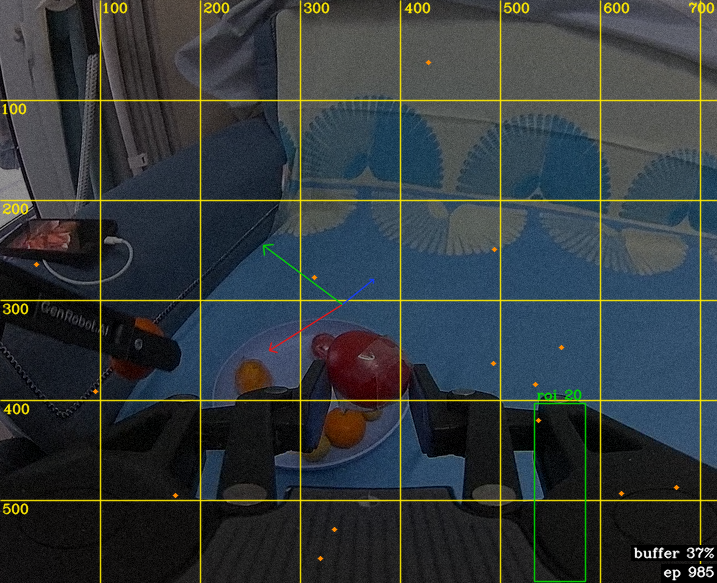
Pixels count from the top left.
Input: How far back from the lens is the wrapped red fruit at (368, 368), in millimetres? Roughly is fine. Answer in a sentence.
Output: I'd estimate 133 millimeters.
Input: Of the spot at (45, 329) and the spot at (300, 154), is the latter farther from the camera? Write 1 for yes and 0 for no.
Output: 1
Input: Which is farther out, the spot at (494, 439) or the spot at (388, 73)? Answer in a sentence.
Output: That would be the spot at (388, 73).
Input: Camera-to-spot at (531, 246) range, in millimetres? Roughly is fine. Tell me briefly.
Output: About 626 millimeters.
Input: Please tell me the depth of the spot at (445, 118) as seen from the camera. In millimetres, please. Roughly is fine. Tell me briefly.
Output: About 676 millimeters.
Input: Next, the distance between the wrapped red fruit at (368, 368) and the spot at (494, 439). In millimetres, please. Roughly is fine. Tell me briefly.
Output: roughly 62 millimeters
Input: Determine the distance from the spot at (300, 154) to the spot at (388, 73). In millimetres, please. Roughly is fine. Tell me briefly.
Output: Best guess: 224 millimeters.
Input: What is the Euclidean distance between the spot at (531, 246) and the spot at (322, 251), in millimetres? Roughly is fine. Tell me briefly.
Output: approx 335 millimeters
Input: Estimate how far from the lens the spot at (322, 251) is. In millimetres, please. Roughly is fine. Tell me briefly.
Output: Estimated at 670 millimeters.
